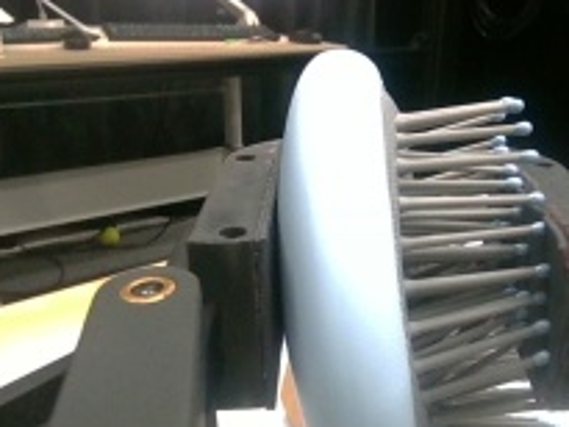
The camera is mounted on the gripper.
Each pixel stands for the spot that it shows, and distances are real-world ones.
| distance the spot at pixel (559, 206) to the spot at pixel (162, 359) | 63 mm |
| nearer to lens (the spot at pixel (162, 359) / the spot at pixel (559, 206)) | the spot at pixel (162, 359) |
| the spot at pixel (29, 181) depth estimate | 1695 mm |
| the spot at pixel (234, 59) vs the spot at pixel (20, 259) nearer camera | the spot at pixel (234, 59) |
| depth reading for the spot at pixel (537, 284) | 88 mm |
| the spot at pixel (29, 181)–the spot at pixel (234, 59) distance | 731 mm |
